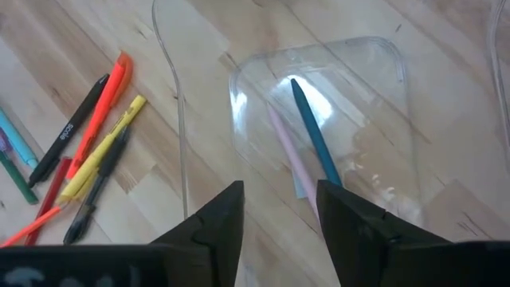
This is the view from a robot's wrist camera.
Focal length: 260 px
(1) The pink pencil: still ahead of the fingertips after they advance 8 centimeters in the direction they face?
Solution: Yep.
(2) In this picture, the pink pencil is left of the gripper or right?
Solution: right
(3) Say whether the arm needs to shift left or right to align with the blue pen at (18, 143).
Solution: left
(4) How far does the arm still need to advance before the fingertips are even with the blue pen at (18, 143) (cm)? No need to be exact. Number only.
Solution: 16
